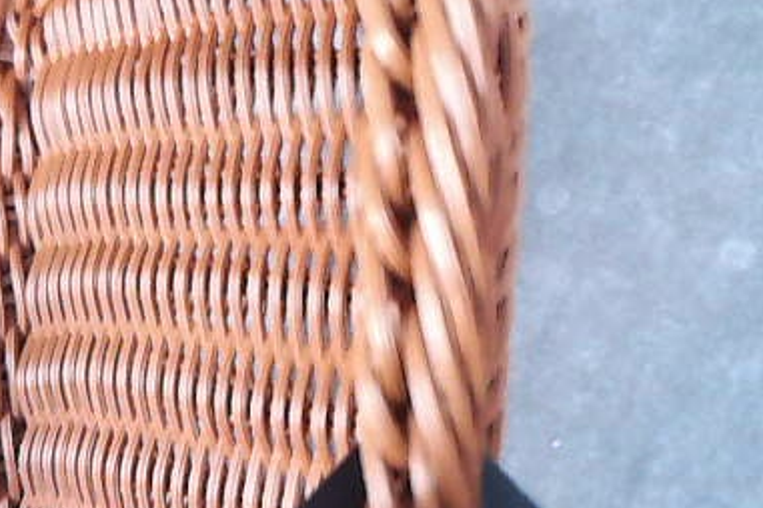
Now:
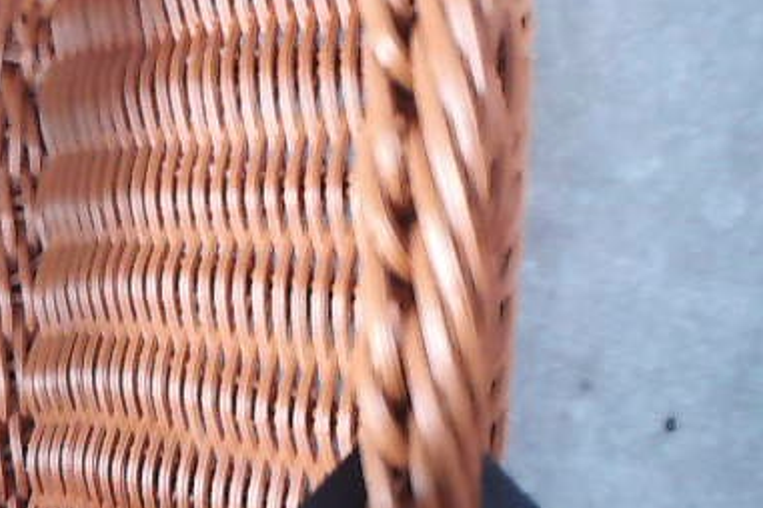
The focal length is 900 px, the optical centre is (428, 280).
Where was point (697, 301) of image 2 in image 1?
[523, 269]
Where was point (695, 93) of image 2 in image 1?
[545, 108]
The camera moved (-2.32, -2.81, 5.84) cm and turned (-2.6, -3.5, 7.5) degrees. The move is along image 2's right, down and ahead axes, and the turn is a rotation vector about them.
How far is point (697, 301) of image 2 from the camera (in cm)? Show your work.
In image 1: (523, 269)
Lens distortion: small
Corrected for the turn = (523, 269) rotated by (2.6, 3.5, -7.5) degrees = (574, 212)
Shift in x = 574 - 697 = -123 px
Pixels from centre = 574 - 428 = 146 px
Depth = (focal length * move right - pixels from centre * move ahead) / shift = (900 * (-2.32) - 146 * 5.84) / (-123) = (-2088 - 852.64) / (-123) = -2940.64 / (-123) = 23.9 cm
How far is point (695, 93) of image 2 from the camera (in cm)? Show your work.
In image 1: (545, 108)
Lens distortion: small
Corrected for the turn = (545, 108) rotated by (2.6, 3.5, -7.5) degrees = (576, 46)
Shift in x = 576 - 695 = -119 px
Pixels from centre = 576 - 428 = 148 px
Depth = (focal length * move right - pixels from centre * move ahead) / shift = (900 * (-2.32) - 148 * 5.84) / (-119) = (-2088 - 864.32) / (-119) = -2952.32 / (-119) = 24.8 cm
